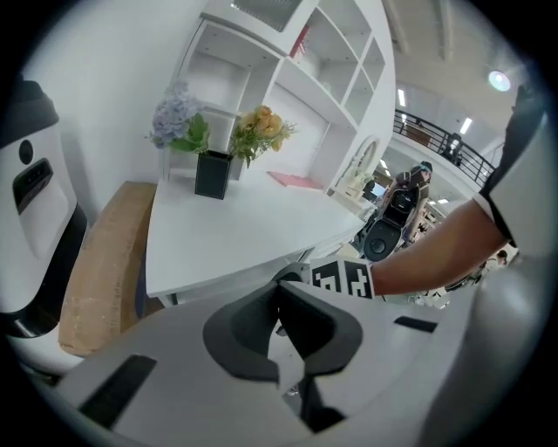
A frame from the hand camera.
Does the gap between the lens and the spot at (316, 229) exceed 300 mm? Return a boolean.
true

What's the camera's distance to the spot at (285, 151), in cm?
82.0 cm

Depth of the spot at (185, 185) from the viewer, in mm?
366 mm

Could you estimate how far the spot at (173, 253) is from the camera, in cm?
19.1 cm

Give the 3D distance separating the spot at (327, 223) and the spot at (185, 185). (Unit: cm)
55.0 cm

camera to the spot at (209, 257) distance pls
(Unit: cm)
21.9 cm

